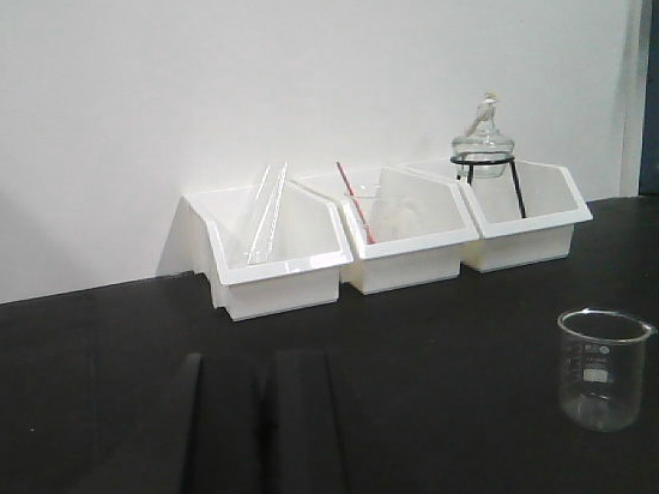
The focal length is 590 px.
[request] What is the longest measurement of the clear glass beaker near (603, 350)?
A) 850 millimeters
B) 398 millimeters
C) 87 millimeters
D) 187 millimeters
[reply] C
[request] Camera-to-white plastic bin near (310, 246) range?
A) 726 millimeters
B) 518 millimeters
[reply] A
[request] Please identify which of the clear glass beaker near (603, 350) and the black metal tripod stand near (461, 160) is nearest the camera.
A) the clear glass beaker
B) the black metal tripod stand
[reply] A
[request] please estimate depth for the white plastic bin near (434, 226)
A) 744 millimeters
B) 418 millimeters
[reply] A
